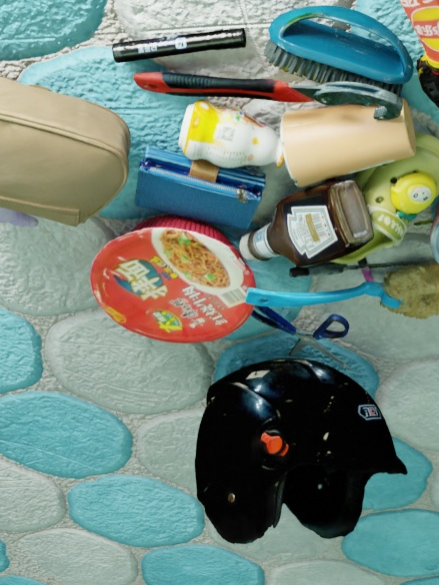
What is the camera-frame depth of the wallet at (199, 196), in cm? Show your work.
Edges: (138, 169), (258, 205)
Physical size across the line of sight ≈ 13.6 cm
Apparent size = √((258 − 138)² + (205 − 169)²) = 125 px
Focal length ≈ 920 px
Distance = focal length × physical size ÷ apparent size = 920 × 13.6 ÷ 125 = 100.1 cm
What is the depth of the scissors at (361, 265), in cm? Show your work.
Edges: (288, 271), (434, 262)
Physical size across the line of sight ≈ 16.6 cm
Apparent size = √((434 − 288)² + (271 − 262)²) = 146 px
Distance = focal length × physical size ÷ apparent size = 920 × 16.6 ÷ 146 = 104.6 cm
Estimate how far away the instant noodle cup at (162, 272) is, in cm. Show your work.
Edges: (89, 282), (255, 282)
Physical size across the line of sight ≈ 19.4 cm
Apparent size = 255 − 89 = 166 px
Distance = focal length × physical size ÷ apparent size = 920 × 19.4 ÷ 166 = 107.5 cm
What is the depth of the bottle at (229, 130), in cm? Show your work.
Edges: (181, 126), (280, 154)
Physical size across the line of sight ≈ 10.5 cm
Apparent size = √((280 − 181)² + (154 − 126)²) = 103 px
Distance = focal length × physical size ÷ apparent size = 920 × 10.5 ÷ 103 = 93.8 cm
